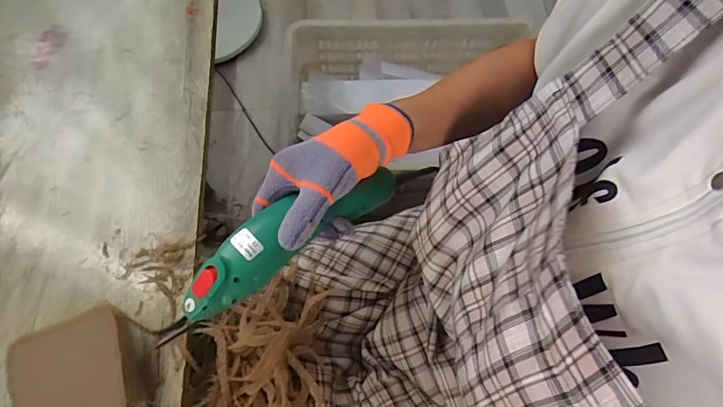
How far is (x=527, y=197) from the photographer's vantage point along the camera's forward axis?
0.255 meters

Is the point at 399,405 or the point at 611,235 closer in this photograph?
the point at 611,235

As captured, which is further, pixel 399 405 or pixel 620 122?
pixel 399 405

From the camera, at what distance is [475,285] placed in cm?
27.6

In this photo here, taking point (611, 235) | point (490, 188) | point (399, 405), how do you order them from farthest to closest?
point (399, 405) > point (490, 188) > point (611, 235)

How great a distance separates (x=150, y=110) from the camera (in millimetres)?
535

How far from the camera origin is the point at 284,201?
362 mm

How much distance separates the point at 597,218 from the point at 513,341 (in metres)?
0.077

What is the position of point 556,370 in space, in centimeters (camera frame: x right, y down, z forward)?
(8.6, 7.4, 19.4)

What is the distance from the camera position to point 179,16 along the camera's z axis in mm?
599

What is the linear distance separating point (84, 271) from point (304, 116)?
0.595 m

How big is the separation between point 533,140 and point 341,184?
14.7 centimetres

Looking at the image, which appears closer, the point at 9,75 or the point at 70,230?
the point at 70,230

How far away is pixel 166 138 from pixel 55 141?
12.8cm

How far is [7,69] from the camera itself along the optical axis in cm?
55.7

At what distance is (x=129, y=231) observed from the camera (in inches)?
18.46

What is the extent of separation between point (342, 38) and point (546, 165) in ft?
2.513

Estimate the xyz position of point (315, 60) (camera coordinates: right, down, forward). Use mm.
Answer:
(-102, -316, 974)

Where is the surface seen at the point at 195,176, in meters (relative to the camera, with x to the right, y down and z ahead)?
(-0.187, -0.030, 0.494)

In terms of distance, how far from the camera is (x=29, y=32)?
593mm

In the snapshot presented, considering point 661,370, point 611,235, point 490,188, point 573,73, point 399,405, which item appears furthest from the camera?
point 399,405

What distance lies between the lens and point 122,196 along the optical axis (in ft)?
1.595

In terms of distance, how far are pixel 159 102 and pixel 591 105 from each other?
1.591ft
